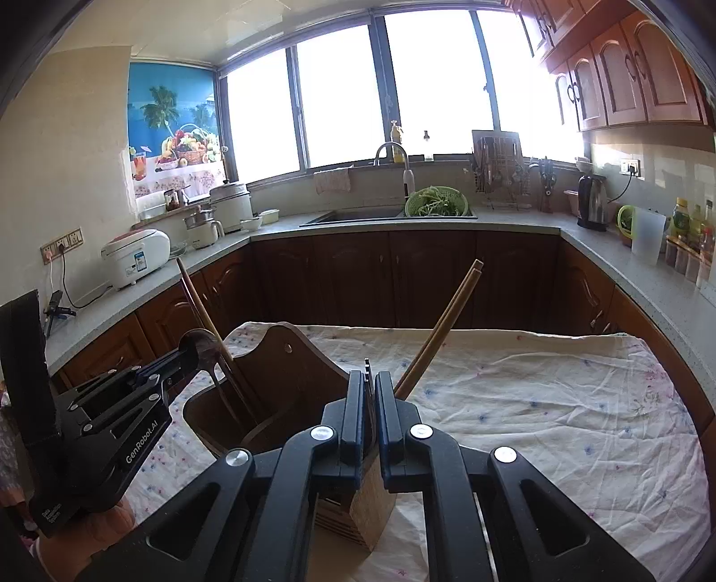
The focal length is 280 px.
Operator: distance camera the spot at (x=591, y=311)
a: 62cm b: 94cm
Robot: a
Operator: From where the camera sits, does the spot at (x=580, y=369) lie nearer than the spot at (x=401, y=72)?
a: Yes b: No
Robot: a
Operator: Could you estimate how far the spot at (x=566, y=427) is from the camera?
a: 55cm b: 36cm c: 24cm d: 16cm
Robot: c
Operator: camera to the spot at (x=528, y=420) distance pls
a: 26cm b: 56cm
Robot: a
